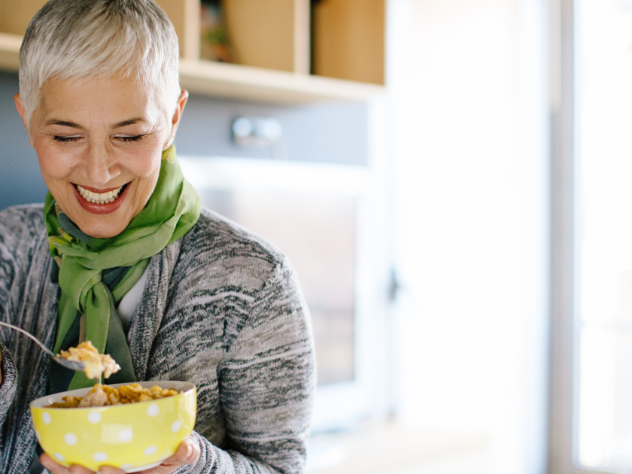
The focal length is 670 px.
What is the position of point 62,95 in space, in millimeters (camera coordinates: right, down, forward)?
(-319, -178, 824)

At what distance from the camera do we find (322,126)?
2.43m

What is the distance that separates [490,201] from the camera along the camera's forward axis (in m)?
2.90

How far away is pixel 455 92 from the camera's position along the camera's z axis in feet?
9.38

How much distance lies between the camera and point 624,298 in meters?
3.27

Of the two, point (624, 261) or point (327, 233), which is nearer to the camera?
point (327, 233)

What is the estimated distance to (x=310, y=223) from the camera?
2180 mm

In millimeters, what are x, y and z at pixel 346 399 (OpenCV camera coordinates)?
(102, 554, 2293)

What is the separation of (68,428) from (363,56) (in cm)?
163

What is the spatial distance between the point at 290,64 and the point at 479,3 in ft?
4.43

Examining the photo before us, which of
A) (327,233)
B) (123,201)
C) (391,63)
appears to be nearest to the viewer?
(123,201)

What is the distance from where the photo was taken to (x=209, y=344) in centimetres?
96

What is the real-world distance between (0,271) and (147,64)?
0.46 meters

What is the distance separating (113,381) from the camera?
95 cm

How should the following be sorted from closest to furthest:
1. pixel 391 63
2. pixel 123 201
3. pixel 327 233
1. pixel 123 201
2. pixel 327 233
3. pixel 391 63

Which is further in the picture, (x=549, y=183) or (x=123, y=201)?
(x=549, y=183)

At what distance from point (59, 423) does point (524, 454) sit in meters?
2.73

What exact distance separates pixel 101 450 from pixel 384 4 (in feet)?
5.58

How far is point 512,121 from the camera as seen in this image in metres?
2.98

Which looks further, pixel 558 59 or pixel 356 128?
pixel 558 59

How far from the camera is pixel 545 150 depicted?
3.16 metres

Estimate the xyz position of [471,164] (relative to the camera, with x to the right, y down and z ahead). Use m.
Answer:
(0.65, -0.30, 2.87)

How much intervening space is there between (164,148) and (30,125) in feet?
0.60
